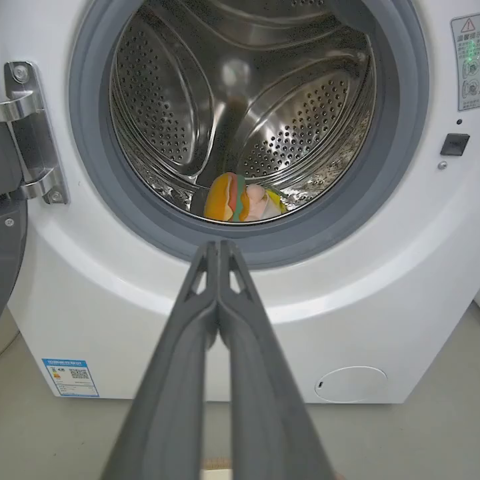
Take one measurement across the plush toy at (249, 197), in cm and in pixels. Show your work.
Real size ≈ 12.7 cm
Edges: (207, 197), (279, 197)
Size in pixels = 279 - 207 = 72 px
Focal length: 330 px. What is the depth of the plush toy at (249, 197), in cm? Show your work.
Depth = focal length × real size / size in pixels = 330 × 12.7 / 72 = 58.2 cm
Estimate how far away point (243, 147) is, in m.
0.724
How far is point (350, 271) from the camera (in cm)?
41.4
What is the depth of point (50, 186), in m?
0.336
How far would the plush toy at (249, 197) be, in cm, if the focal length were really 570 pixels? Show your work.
Depth = focal length × real size / size in pixels = 570 × 12.7 / 72 = 100.5 cm
